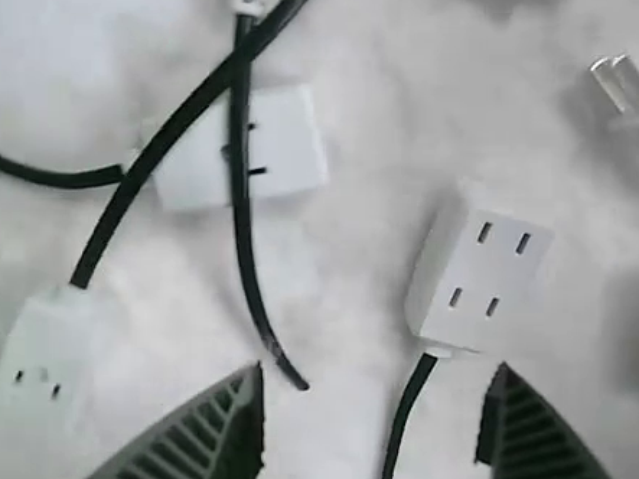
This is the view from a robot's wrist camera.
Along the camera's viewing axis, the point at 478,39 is 7 inches out.
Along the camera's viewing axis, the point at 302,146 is 7 inches out.
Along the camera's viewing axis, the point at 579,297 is 8 inches out.
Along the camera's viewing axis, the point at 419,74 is 7 inches out.
